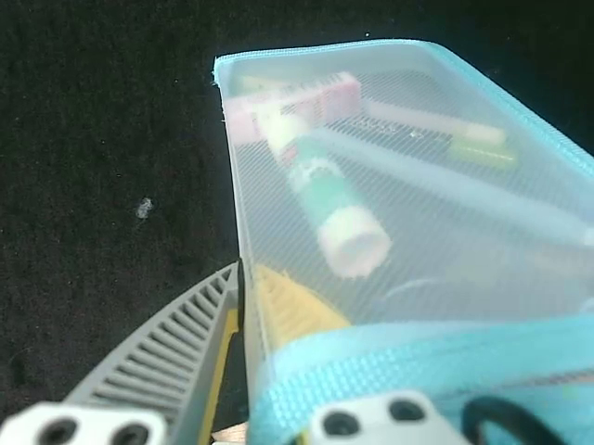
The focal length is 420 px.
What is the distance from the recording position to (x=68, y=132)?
230 mm

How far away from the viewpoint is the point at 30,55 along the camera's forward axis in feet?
0.736

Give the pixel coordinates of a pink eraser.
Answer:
(306,97)

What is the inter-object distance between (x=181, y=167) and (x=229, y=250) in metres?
0.054

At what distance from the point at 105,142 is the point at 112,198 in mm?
31

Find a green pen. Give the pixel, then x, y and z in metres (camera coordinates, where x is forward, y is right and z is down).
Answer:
(478, 148), at (0.210, 0.095, -0.034)

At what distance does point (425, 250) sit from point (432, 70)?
0.327ft

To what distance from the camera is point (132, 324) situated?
9.75 inches

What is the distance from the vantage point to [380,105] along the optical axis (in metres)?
0.219

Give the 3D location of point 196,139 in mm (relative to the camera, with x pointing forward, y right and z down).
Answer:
(232, -49, -43)

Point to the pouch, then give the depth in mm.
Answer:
[436,241], 184 mm

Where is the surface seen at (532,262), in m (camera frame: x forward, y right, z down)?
(0.177, 0.103, 0.019)

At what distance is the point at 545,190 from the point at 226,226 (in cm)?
16.1

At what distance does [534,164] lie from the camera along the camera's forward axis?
0.199 meters

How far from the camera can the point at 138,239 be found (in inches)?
9.40

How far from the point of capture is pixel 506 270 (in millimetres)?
175

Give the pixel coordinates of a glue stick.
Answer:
(332, 211)

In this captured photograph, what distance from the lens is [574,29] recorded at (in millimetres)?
233
